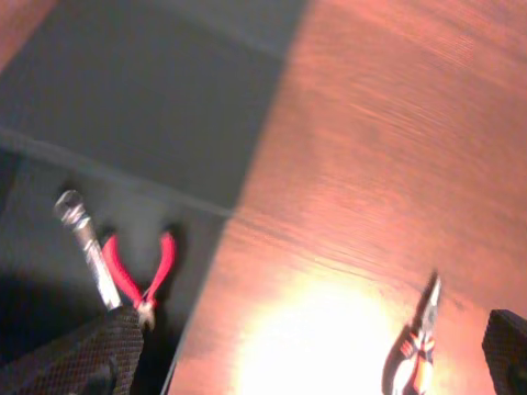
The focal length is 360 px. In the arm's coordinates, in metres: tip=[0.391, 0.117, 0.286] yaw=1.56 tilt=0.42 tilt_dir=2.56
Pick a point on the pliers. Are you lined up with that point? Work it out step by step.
Pliers: pixel (411, 367)
Where the gripper would land: (247, 207)
Error right in the image ≈ 0.200 m
Error up in the image ≈ -0.204 m
Image right, in the arm's axes = (cos(yaw), sin(yaw)) = (cos(1.56), sin(1.56)) = (0.011, 1.000)
Image up, in the arm's axes = (-sin(yaw), cos(yaw)) = (-1.000, 0.011)
Move = error right × image right + error up × image up = 0.200 × (0.011, 1.000) + (-0.204) × (-1.000, 0.011) = (0.206, 0.198) m
Goal = tip + move = (0.391, 0.117) + (0.206, 0.198) = (0.597, 0.315) m
Length of the move = √(0.206² + 0.198²) = 0.286 m
Lined up (within 0.02 m)? 0.286 ≥ 0.02, so no
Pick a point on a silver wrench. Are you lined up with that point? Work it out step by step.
Silver wrench: pixel (69, 210)
Where the gripper would land: (247, 207)
Error right in the image ≈ -0.170 m
Error up in the image ≈ 0.000 m
Image right, in the arm's axes = (cos(yaw), sin(yaw)) = (cos(1.56), sin(1.56)) = (0.011, 1.000)
Image up, in the arm's axes = (-sin(yaw), cos(yaw)) = (-1.000, 0.011)
Move = error right × image right + error up × image up = -0.170 × (0.011, 1.000) + 0.000 × (-1.000, 0.011) = (-0.002, -0.170) m
Goal = tip + move = (0.391, 0.117) + (-0.002, -0.170) = (0.389, -0.053) m
Length of the move = √((-0.002)² + (-0.170)²) = 0.170 m
Lined up (within 0.02 m)? 0.170 ≥ 0.02, so no
